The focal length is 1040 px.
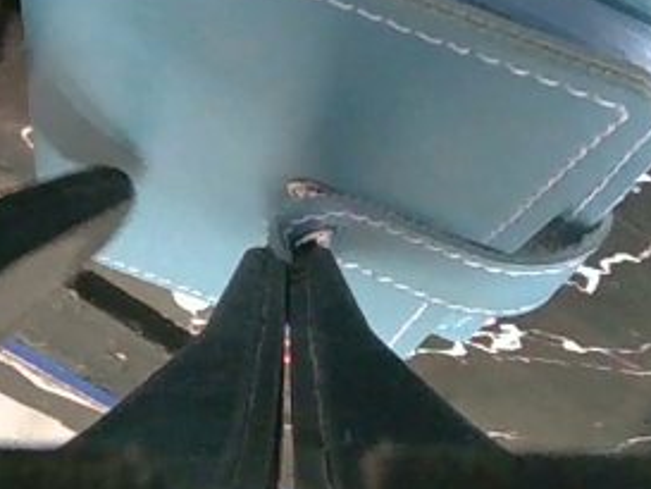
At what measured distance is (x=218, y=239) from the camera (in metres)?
0.16

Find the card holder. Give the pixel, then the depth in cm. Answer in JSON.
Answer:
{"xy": [339, 70], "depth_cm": 11.4}

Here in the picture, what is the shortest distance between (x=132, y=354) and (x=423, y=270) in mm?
171

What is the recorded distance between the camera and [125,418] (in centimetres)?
8.7

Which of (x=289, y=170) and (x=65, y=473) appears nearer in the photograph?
(x=65, y=473)

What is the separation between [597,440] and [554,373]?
0.03 meters

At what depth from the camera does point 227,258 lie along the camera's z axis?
16.7 cm

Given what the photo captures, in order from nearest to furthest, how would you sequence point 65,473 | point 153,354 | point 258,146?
point 65,473 → point 258,146 → point 153,354

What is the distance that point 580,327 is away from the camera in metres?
0.18

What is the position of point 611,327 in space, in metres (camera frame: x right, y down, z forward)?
(0.048, 0.014, 0.179)

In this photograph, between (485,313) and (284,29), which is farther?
(485,313)

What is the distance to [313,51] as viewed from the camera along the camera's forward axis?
0.11 metres

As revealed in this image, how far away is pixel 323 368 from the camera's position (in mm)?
98

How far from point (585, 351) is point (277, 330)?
0.10m

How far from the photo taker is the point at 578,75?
0.10 meters

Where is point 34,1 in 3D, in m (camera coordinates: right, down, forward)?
(-0.037, -0.031, 0.127)

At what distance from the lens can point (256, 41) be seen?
0.373 feet
